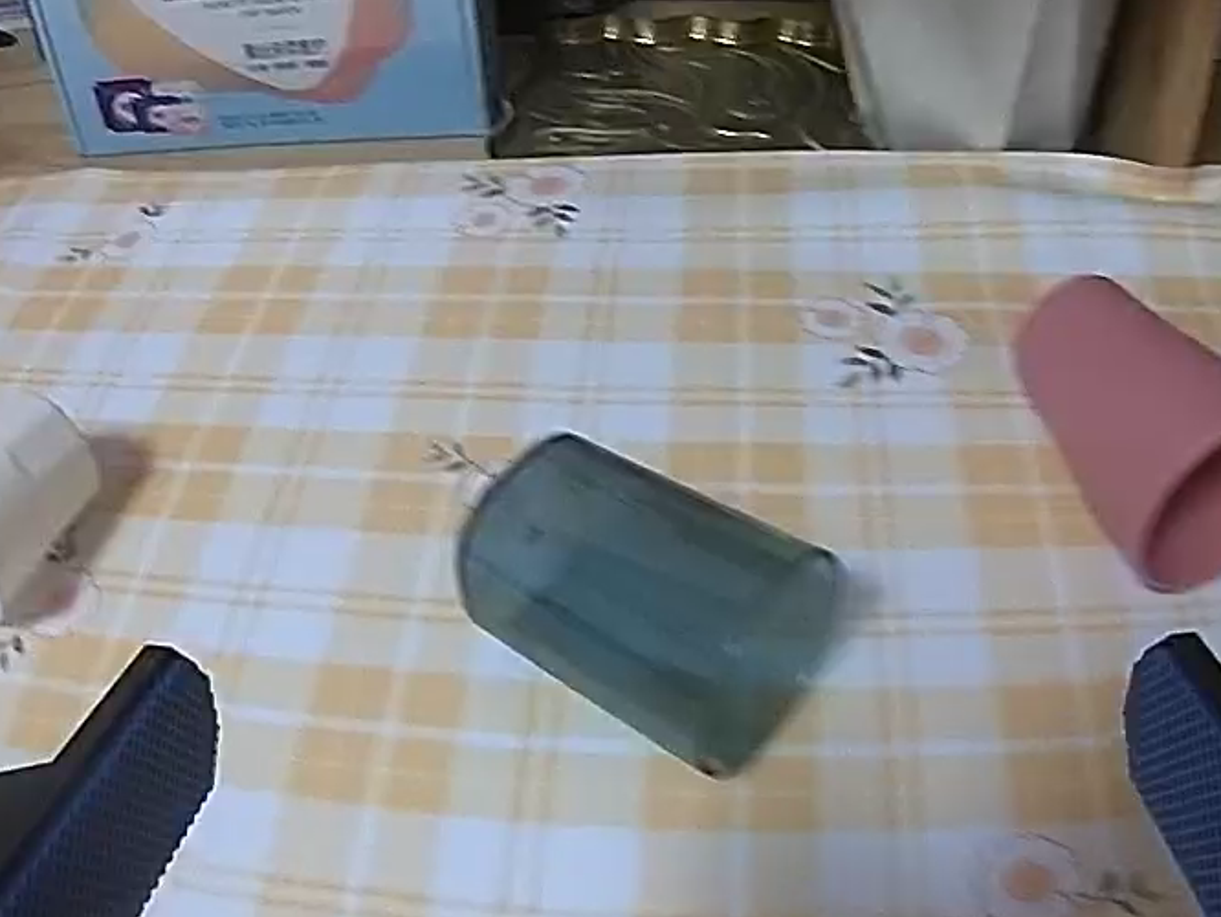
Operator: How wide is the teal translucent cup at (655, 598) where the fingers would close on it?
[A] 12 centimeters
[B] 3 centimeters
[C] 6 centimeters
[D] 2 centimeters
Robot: [C] 6 centimeters
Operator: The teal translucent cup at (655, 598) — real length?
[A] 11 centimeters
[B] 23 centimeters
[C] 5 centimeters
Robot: [A] 11 centimeters
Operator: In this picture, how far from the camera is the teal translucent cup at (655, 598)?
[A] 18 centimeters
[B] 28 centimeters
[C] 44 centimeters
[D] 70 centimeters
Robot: [B] 28 centimeters
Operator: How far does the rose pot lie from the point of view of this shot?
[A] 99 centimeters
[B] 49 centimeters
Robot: [B] 49 centimeters
